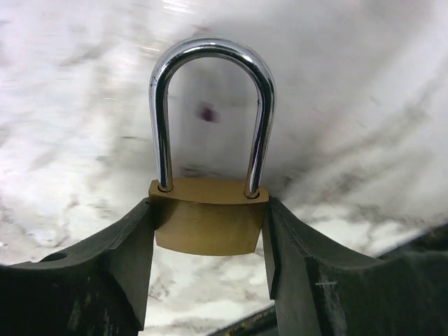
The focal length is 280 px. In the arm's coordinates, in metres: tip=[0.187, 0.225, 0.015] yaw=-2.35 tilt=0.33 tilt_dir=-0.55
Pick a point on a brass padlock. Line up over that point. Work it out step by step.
Brass padlock: at (208, 227)
Spot straight below the gripper: (215, 205)
Offset right in the image ≈ -0.001 m
Offset up in the image ≈ 0.000 m
Image right, in the arm's axes = (cos(yaw), sin(yaw)) = (cos(-2.35), sin(-2.35)) = (-0.703, -0.711)
Image up, in the arm's axes = (-sin(yaw), cos(yaw)) = (0.711, -0.703)
Move = offset right * image right + offset up * image up = -0.001 * (-0.703, -0.711) + 0.000 * (0.711, -0.703) = (0.001, 0.001) m
New position = tip + move = (0.187, 0.225) + (0.001, 0.001) = (0.188, 0.226) m
Length of the move = sqrt(0.001^2 + 0.001^2) = 0.001 m
Lined up before moving (within 0.02 m)? 0.001 < 0.02, so yes
